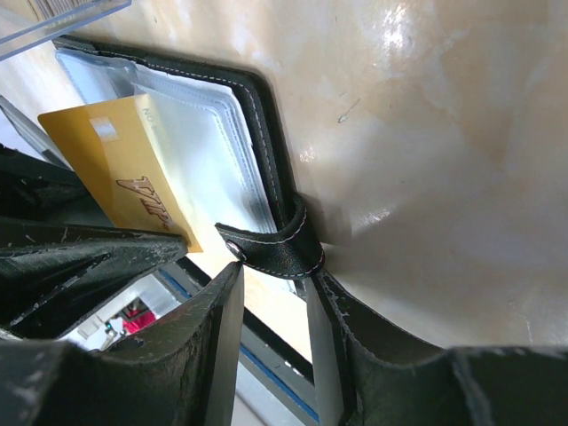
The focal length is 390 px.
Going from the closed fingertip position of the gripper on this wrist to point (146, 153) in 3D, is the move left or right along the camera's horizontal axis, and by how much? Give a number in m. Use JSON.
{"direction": "left", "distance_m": 0.052}

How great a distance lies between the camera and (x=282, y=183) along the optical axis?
119 mm

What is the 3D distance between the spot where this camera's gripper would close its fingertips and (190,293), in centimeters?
26.9

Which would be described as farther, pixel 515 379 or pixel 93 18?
pixel 93 18

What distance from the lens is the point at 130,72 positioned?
0.452 ft

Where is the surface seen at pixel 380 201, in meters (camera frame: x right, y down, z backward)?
(0.025, -0.003, -0.098)

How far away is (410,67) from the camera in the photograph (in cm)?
7.0

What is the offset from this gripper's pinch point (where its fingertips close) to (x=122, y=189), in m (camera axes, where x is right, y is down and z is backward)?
(-0.068, -0.032, -0.021)

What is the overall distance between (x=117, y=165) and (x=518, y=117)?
145 mm

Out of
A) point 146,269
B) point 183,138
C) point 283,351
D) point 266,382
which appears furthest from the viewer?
point 266,382

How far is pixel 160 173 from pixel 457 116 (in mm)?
124

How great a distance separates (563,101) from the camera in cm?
5.6

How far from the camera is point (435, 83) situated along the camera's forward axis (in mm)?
69

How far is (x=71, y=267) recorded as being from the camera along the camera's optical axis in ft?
0.542

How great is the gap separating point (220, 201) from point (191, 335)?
0.075 m

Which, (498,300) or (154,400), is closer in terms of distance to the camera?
(154,400)

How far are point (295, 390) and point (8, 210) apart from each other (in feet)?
0.785

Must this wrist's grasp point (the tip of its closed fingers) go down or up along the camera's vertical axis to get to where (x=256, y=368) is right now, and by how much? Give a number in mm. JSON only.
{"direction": "down", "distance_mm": 122}

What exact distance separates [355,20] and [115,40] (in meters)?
0.122

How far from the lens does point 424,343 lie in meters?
0.076

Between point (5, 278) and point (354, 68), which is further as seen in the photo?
point (5, 278)

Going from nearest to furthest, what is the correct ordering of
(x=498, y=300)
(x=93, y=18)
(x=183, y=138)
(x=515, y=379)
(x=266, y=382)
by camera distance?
(x=515, y=379) → (x=498, y=300) → (x=93, y=18) → (x=183, y=138) → (x=266, y=382)

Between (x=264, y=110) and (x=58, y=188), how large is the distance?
0.121 m

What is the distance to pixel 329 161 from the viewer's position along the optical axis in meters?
0.104

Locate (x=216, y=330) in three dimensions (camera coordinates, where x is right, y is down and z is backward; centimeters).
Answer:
(-1.5, 2.6, -8.6)

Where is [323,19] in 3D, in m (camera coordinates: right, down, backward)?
(0.008, -0.039, -0.078)

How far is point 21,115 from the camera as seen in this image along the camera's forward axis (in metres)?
0.558
